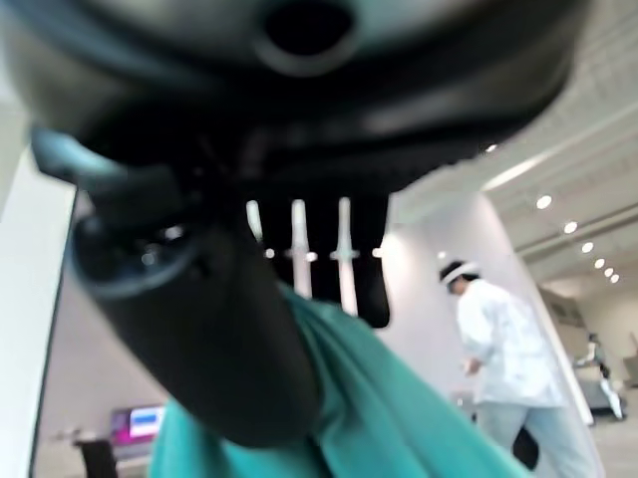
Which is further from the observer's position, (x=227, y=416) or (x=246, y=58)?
(x=227, y=416)

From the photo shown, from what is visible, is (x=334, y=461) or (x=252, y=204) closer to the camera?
(x=334, y=461)

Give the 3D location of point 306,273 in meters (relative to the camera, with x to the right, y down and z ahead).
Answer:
(-0.005, 0.011, 0.133)

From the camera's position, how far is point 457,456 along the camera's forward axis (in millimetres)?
71

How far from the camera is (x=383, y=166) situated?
0.200 ft

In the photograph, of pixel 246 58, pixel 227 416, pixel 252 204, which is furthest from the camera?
pixel 252 204

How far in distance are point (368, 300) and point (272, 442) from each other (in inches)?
2.56

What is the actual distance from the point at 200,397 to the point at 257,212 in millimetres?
74

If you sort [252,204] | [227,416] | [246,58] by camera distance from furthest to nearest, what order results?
[252,204] > [227,416] > [246,58]

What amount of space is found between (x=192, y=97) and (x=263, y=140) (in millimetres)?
12

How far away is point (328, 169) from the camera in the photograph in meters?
0.06

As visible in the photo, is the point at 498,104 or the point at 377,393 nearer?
the point at 498,104

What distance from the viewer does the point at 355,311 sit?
12.4 cm

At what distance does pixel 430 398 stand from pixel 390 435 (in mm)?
15

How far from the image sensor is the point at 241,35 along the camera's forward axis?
4.0 centimetres

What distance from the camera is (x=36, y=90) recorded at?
0.04 meters

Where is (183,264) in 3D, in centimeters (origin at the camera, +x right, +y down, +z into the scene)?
(-2.3, 0.3, 5.2)

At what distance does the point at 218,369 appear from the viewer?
0.202 ft

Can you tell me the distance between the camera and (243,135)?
0.168 feet

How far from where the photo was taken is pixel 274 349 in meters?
0.07

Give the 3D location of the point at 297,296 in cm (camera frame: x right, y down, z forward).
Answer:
(-0.6, 1.5, 9.3)
